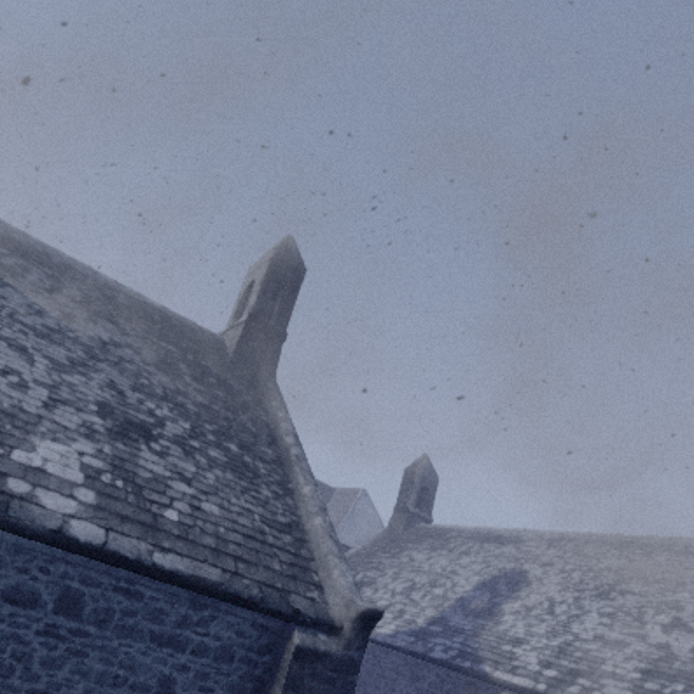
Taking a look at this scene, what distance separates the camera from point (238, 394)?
42.5 feet

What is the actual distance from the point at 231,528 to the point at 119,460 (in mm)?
2050

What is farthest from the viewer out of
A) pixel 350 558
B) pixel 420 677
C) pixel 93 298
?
pixel 350 558

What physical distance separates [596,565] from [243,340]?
15.0 meters

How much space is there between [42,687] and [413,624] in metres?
16.1

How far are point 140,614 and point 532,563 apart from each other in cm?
1851

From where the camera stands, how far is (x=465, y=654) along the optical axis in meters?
16.9

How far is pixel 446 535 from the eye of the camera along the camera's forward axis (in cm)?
2730

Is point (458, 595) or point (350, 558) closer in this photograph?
point (458, 595)

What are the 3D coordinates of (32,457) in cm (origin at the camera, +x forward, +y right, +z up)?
(702, -427, -150)

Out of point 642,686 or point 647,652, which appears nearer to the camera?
point 642,686

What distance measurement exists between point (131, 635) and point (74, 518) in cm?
168

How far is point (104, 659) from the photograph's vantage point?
633 cm

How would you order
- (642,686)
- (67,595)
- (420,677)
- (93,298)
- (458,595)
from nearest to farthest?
(67,595), (93,298), (642,686), (420,677), (458,595)

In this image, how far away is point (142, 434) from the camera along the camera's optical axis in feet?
29.8

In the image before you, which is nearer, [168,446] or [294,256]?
[168,446]

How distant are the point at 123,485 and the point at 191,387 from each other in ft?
13.6

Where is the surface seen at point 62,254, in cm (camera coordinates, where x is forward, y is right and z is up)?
(1339, -710, 225)

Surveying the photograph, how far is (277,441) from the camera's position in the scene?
12.1 metres

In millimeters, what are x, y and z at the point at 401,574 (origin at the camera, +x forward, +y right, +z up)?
(24305, 2286, -10145)

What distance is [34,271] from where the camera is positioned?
11.7 metres

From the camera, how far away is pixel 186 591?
7.17m

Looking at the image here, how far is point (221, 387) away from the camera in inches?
498
